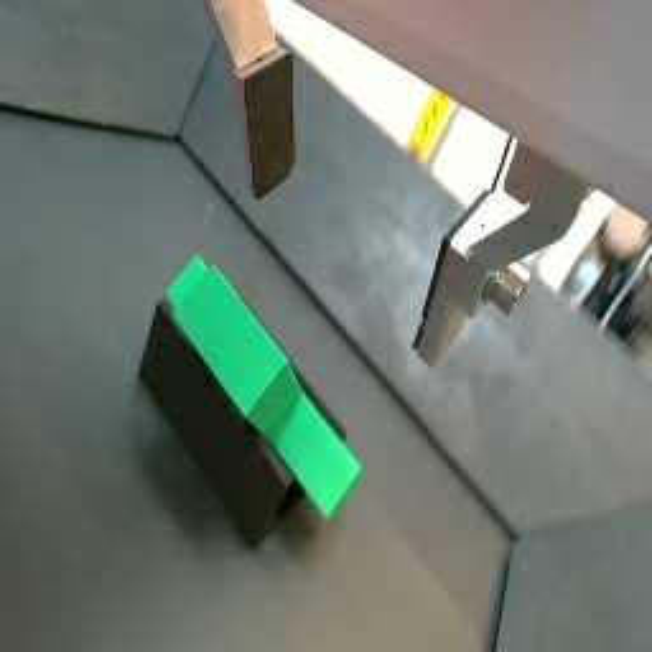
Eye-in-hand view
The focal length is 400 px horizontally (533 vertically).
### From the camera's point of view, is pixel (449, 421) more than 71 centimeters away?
No

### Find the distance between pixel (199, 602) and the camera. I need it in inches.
8.0 inches

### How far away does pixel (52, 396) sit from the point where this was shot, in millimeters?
231 millimeters

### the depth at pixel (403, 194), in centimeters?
49.9 centimeters

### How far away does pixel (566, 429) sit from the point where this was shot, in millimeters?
409 millimeters

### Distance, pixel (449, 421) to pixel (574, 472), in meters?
0.126 meters

